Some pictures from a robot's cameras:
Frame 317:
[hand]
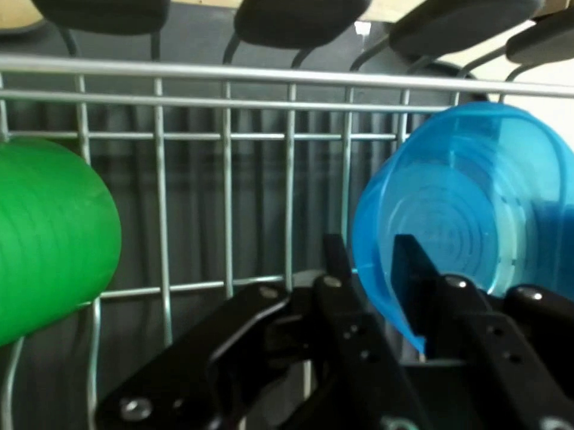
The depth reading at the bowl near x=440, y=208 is 239 millimetres.
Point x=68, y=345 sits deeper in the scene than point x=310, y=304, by 88 millimetres.
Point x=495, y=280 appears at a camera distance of 244 millimetres.
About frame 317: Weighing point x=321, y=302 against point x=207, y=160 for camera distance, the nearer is point x=321, y=302.
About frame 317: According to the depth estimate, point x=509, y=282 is 246 millimetres from the camera.
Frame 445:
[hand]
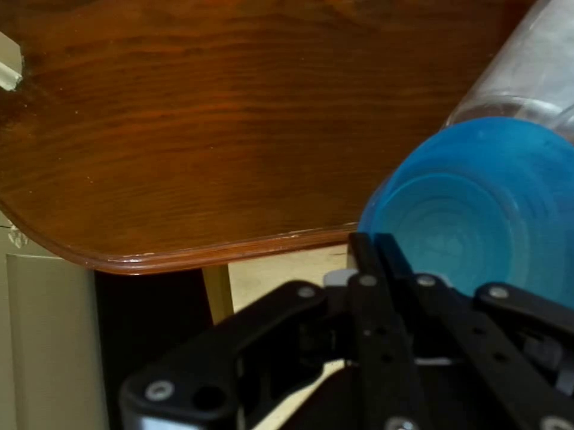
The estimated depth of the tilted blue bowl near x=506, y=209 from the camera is 207 millimetres.
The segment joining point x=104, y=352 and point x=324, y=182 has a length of 805 millimetres.
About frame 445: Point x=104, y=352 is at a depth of 940 millimetres.
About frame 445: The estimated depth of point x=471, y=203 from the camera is 210 millimetres.
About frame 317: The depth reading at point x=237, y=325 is 105 millimetres.
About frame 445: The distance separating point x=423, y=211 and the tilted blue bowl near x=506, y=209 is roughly 38 millimetres.
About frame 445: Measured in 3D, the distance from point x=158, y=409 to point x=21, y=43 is 400 millimetres.
